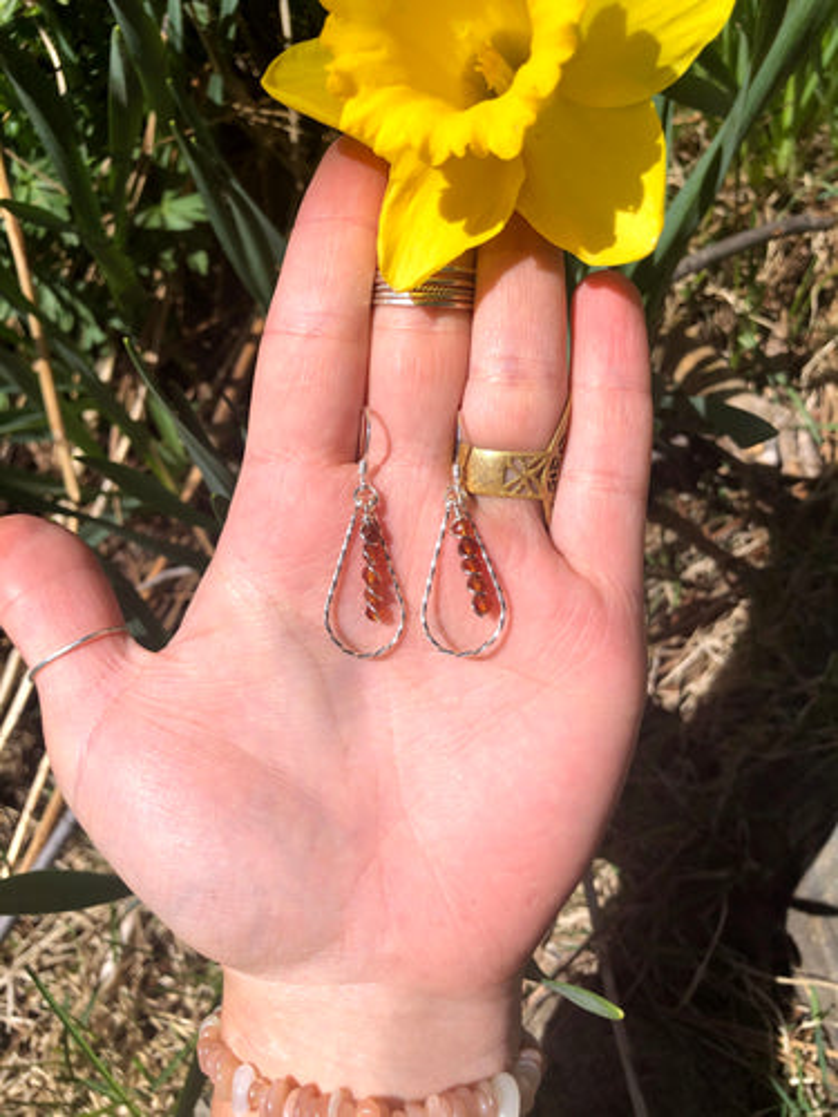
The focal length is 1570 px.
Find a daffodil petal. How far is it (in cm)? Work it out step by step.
Location: (597, 182)
Edges: (582, 106), (613, 264)
Apparent size = √((613 - 582)² + (264 - 106)²) = 161 px
Real size ≈ 3.0 cm
Distance from the camera = focal length · real size / apparent size = 1570 · 3.0 / 161 = 29.3 cm
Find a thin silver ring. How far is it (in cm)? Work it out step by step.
Location: (74, 646)
Edges: (27, 671), (126, 626)
Apparent size = √((126 - 27)² + (671 - 626)²) = 109 px
Real size ≈ 2.0 cm
Distance from the camera = focal length · real size / apparent size = 1570 · 2.0 / 109 = 28.8 cm
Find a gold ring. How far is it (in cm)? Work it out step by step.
Location: (517, 470)
Edges: (461, 476), (562, 461)
Apparent size = √((562 - 461)² + (476 - 461)²) = 102 px
Real size ≈ 2.0 cm
Distance from the camera = focal length · real size / apparent size = 1570 · 2.0 / 102 = 30.8 cm
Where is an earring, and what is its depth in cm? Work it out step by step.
Location: (372, 566)
Edges: (365, 409), (369, 657)
Apparent size = √((369 - 365)² + (657 - 409)²) = 248 px
Real size ≈ 4.8 cm
Distance from the camera = focal length · real size / apparent size = 1570 · 4.8 / 248 = 30.4 cm
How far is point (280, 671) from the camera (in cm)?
29.7
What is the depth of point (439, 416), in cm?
31.0
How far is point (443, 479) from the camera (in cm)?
31.3
